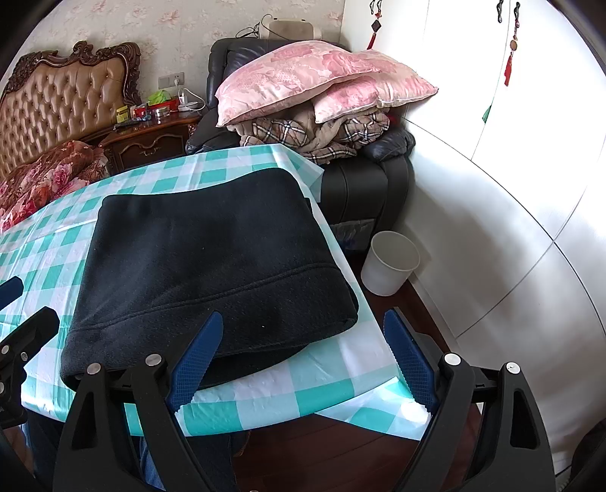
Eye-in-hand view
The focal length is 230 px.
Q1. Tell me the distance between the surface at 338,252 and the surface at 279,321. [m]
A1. 0.181 metres

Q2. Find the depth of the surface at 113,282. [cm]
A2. 19.6 centimetres

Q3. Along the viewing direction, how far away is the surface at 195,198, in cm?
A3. 27.6 centimetres

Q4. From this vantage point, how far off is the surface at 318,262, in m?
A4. 0.199 metres

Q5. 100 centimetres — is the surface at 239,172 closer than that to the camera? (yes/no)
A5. Yes

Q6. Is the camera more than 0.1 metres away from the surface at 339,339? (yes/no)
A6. Yes

